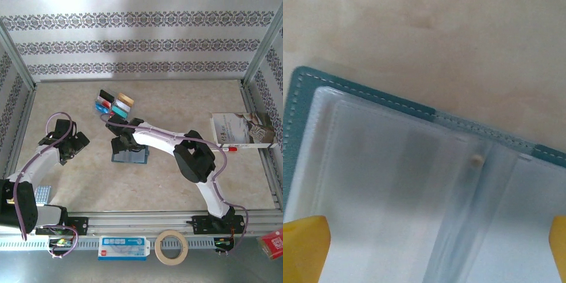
For alignment with the open card holder located at x=295, y=108, what lateral step should the arm take? left 0.060m
Relative to the claw's center line in the wrist camera, how far up or down is the open card holder located at x=295, y=108? up 0.039m
Can you tell how far the open card holder located at x=295, y=108 is from the camera? roughly 0.101m
